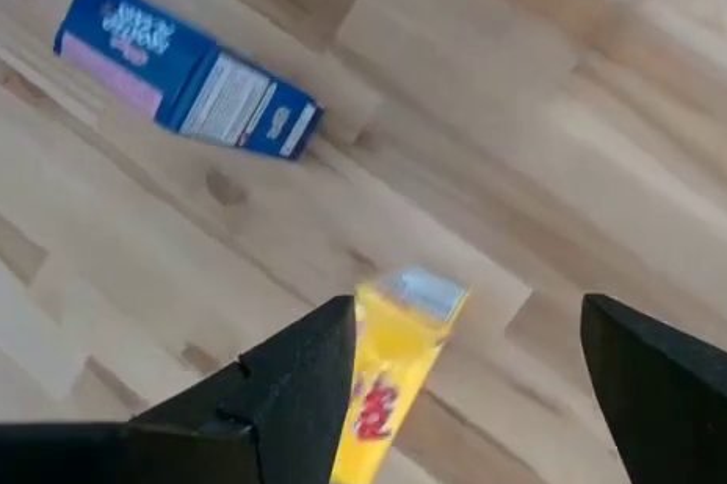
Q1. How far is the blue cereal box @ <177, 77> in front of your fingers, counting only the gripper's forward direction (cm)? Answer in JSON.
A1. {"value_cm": 12.0}

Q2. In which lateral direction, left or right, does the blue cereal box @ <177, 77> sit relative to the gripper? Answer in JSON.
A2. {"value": "left"}

